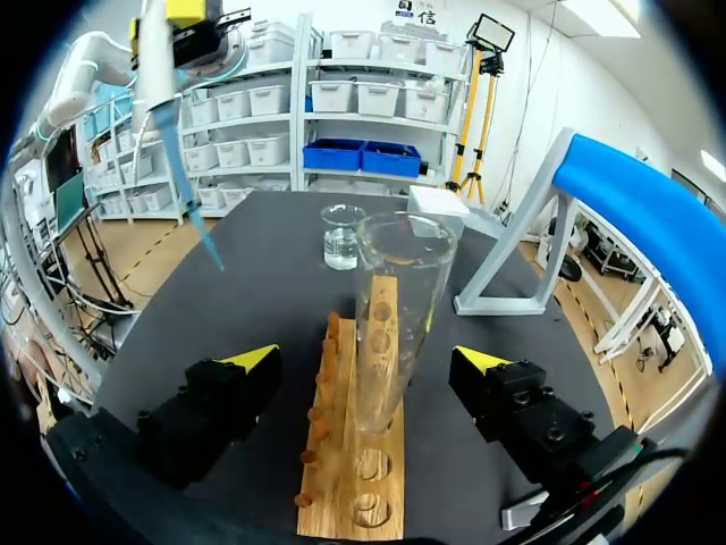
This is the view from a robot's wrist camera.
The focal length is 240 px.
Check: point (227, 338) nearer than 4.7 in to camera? nope
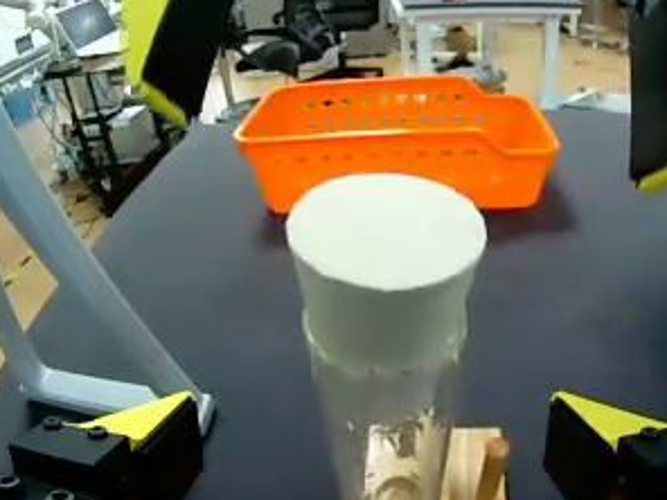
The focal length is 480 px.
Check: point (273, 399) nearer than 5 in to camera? nope
